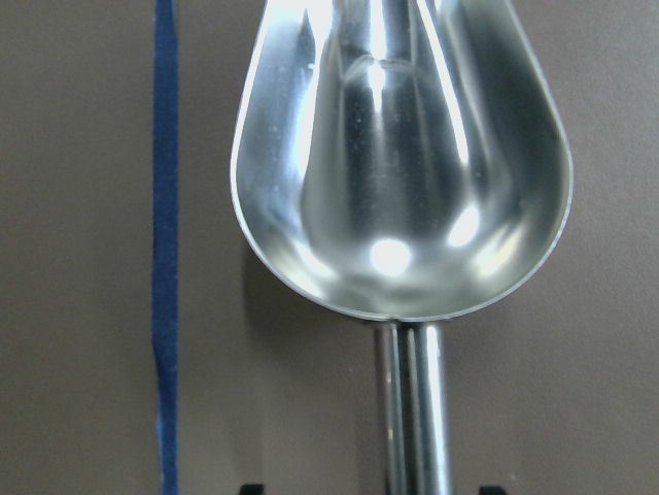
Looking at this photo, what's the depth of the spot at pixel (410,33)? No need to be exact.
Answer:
17 centimeters
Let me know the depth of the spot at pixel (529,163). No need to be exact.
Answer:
15 centimeters
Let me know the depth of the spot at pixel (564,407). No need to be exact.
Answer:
17 centimeters
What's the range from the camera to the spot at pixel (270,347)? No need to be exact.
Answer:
17 centimeters
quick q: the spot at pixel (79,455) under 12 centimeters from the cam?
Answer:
no
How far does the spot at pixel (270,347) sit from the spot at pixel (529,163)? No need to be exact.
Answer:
11 centimeters
